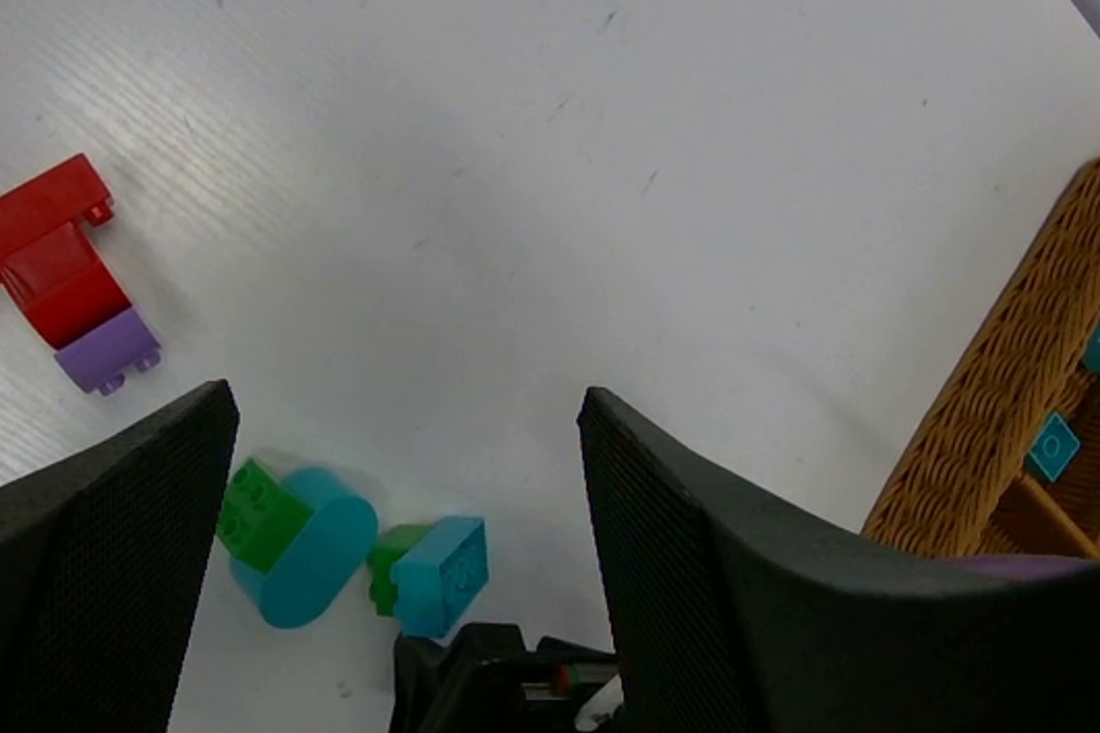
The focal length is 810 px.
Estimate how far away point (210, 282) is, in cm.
36.0
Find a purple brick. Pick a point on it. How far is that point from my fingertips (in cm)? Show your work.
Where the fingertips would meet: at (404, 398), depth: about 14.9 cm
Purple brick: at (96, 359), depth: about 28.9 cm
Ahead = object depth - fingertip depth = 28.9 - 14.9 = 14.0 cm
Right of the fingertips: about -11.6 cm
Down from the fingertips: about 0.3 cm
Straight-line distance = sqrt(ahead^2 + right^2 + down^2) = sqrt(14.0^2 + (-11.6)^2 + 0.3^2) = 18.2 cm
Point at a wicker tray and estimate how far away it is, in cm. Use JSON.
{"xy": [962, 493], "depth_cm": 44.4}
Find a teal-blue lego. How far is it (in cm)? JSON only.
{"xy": [442, 574], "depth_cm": 34.3}
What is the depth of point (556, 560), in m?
0.415
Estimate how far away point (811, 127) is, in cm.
46.5
